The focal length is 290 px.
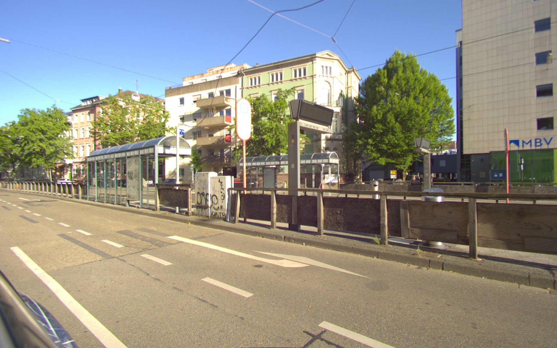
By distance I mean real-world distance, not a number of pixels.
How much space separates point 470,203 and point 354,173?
36972 millimetres

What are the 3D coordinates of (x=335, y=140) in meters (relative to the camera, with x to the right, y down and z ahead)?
(7.28, -3.78, 34.60)

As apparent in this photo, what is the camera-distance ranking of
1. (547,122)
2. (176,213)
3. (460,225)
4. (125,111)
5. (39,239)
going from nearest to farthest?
(460,225), (39,239), (176,213), (547,122), (125,111)

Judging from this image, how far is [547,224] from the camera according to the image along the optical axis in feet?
13.2

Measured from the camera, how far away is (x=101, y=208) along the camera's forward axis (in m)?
13.9

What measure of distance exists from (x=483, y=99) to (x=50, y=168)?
70607mm

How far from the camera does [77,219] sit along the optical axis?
10.3 m

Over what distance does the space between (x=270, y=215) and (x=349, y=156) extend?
26930 millimetres

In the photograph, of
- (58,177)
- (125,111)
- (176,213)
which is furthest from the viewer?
(58,177)

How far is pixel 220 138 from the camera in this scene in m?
40.6

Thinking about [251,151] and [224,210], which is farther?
[251,151]

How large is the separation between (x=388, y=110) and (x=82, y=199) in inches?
1178

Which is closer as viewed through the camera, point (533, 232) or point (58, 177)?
point (533, 232)

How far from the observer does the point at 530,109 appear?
98.1ft

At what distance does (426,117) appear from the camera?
91.8 ft

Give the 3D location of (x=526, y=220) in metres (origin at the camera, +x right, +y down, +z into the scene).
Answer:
(3.66, 0.67, 4.20)

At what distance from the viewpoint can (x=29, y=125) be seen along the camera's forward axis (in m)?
52.1

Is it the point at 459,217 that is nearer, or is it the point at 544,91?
the point at 459,217

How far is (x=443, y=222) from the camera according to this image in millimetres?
4903

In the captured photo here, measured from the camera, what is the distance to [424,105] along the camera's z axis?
29173 millimetres

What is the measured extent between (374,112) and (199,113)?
26.3 metres

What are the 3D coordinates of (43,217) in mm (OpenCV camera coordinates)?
(-8866, 1659, 11140)

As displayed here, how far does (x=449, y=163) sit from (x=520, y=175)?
39837 millimetres
